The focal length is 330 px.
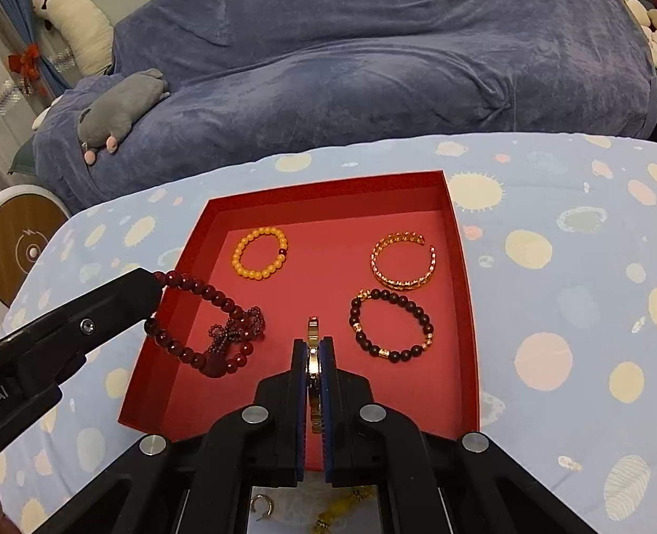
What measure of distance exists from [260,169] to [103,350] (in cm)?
31.4

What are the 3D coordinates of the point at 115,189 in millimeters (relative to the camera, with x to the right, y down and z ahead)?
(-739, -272, 952)

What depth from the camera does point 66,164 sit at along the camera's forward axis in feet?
2.97

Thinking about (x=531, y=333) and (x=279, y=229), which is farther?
(x=279, y=229)

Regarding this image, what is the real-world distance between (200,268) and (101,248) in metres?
0.27

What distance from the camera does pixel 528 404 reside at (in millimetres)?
180

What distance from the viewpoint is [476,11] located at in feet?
2.54

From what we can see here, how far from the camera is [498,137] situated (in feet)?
1.21

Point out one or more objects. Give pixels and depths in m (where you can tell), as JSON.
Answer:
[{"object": "red tray", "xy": [467, 315], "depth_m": 0.192}, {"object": "dark red bead bracelet", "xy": [201, 330]}, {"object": "small gold hoop earring", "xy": [261, 505]}, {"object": "thin gold bangle", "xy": [312, 363]}, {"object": "spotted blue cloth", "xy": [577, 283], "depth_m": 0.222}, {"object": "blue-covered sofa", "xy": [365, 44], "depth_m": 0.845}]

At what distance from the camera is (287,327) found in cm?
26.8

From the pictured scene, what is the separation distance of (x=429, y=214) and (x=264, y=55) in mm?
1075

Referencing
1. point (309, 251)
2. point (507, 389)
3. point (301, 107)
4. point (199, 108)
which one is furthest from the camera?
point (199, 108)

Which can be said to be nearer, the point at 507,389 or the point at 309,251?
the point at 507,389

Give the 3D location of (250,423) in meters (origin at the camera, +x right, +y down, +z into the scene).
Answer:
(-0.019, 0.039, 0.074)

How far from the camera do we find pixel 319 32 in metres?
0.93

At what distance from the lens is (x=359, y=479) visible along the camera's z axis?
0.07 meters

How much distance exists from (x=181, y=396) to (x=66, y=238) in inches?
20.41

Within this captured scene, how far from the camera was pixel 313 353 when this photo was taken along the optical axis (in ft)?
0.37
